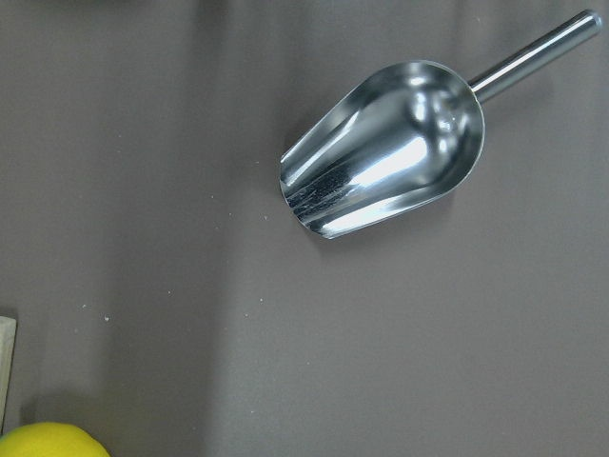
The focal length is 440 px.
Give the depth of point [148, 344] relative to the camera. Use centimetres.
33.8 centimetres.
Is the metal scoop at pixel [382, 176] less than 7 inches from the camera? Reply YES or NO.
NO.
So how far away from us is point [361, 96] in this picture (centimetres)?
30.7 centimetres.
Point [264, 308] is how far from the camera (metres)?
0.340 metres.
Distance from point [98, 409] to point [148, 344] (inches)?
2.5 inches.
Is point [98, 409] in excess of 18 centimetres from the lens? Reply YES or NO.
YES.
